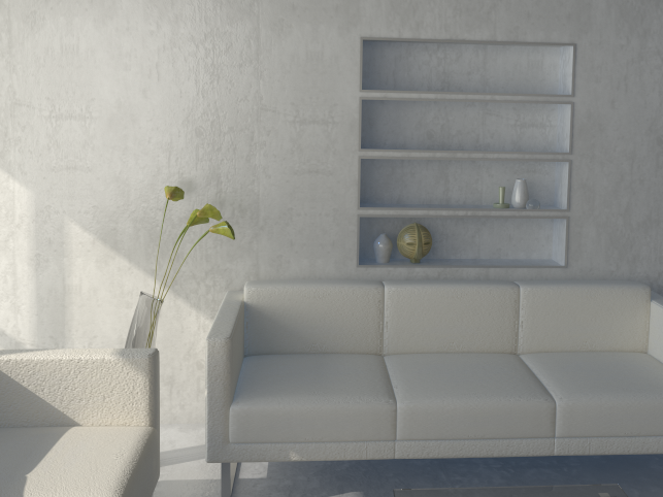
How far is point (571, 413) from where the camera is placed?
322 cm

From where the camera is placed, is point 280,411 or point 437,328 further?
point 437,328

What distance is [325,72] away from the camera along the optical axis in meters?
3.84

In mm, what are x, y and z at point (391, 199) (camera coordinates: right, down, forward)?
(273, -223, 4149)

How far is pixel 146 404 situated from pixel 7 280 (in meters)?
1.28

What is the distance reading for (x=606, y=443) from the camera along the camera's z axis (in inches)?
128

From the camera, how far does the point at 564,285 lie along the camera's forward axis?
378 centimetres

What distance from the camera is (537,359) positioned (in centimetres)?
369

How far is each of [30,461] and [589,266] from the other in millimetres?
2443

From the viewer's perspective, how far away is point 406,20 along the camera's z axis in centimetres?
381

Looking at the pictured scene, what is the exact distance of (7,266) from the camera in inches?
155

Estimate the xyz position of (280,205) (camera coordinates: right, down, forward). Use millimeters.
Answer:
(-213, -184, 3928)

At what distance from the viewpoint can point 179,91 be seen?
384 centimetres

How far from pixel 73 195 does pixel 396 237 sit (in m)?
1.40

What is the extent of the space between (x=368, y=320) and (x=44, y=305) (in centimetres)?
136

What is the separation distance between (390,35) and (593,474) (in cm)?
195

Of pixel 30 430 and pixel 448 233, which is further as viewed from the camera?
pixel 448 233

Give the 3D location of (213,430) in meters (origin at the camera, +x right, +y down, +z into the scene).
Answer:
(-0.40, 0.62, 3.21)

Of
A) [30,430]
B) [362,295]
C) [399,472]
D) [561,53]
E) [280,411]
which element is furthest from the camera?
[561,53]

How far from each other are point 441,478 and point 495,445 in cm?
32

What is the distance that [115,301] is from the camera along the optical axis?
3974 mm

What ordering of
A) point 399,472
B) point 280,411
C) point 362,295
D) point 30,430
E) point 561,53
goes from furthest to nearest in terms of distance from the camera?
point 561,53 > point 362,295 > point 399,472 > point 280,411 > point 30,430

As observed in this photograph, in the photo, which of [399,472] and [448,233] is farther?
[448,233]
